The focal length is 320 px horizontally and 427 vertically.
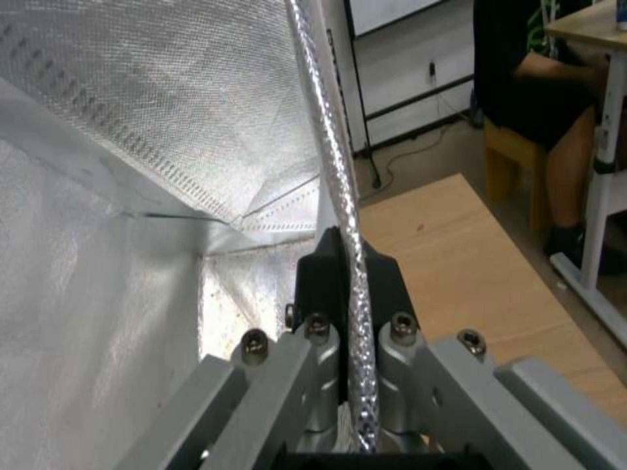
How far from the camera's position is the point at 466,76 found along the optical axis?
2533 mm

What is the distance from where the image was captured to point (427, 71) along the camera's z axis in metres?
2.67

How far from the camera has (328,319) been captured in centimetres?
9.8

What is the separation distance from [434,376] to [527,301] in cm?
43.2

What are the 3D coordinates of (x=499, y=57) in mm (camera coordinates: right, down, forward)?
(845, -614, 1438)

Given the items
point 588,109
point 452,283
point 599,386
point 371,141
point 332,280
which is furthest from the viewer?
point 371,141

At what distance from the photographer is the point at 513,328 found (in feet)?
1.33

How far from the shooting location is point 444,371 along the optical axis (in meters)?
0.07

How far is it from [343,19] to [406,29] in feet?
1.80

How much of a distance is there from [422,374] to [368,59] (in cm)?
280.0

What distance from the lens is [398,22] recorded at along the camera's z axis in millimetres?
2318

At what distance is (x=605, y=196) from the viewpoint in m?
1.04

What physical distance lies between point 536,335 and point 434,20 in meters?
2.62

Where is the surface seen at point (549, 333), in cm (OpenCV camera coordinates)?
(28.7, 9.0, 38.3)

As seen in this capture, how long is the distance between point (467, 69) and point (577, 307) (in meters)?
1.93

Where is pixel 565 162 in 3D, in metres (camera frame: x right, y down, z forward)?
(0.992, -0.218, 1.236)

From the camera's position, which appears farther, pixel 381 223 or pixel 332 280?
pixel 381 223

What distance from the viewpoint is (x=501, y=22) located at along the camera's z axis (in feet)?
4.56

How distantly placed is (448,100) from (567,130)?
160.9 cm

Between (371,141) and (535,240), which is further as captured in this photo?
(371,141)

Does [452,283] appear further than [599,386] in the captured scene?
Yes

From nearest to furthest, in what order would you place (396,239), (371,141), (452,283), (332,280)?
(332,280) → (452,283) → (396,239) → (371,141)

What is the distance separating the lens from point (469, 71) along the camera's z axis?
8.778ft
